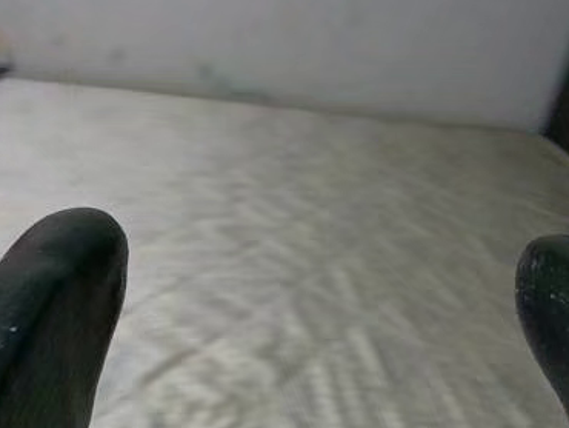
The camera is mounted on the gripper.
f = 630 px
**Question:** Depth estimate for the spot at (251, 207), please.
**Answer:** 963 millimeters

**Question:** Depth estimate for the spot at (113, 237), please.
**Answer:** 98 millimeters

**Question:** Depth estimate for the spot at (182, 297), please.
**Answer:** 746 millimeters

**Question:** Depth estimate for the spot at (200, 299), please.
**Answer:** 753 millimeters

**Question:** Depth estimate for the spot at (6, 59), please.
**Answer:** 1255 millimeters

